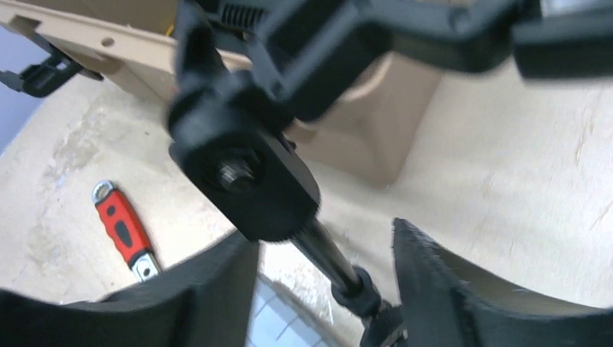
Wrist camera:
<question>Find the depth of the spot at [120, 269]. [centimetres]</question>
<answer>The spot at [120, 269] sits about 42.1 cm away.</answer>
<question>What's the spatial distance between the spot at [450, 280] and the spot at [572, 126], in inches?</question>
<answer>Roughly 12.5 in in a straight line.</answer>
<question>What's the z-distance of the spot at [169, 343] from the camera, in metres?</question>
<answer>About 0.068 m from the camera.</answer>
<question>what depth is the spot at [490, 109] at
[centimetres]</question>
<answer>The depth is 35.0 cm.</answer>
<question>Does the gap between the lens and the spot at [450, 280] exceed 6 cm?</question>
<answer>yes</answer>
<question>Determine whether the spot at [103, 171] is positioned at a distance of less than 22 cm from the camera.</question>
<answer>no</answer>
